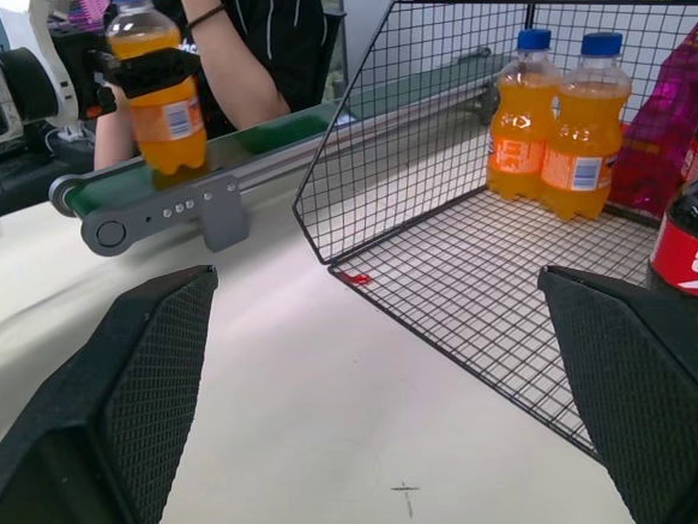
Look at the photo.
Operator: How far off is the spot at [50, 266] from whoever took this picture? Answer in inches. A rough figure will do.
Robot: Approx. 18 in
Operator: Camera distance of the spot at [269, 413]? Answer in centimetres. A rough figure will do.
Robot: Approx. 29 cm
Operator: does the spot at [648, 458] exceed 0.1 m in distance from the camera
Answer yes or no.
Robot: No
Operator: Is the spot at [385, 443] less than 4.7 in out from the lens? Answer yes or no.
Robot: No
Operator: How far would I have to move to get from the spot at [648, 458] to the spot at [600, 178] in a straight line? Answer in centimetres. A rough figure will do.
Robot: Approx. 40 cm
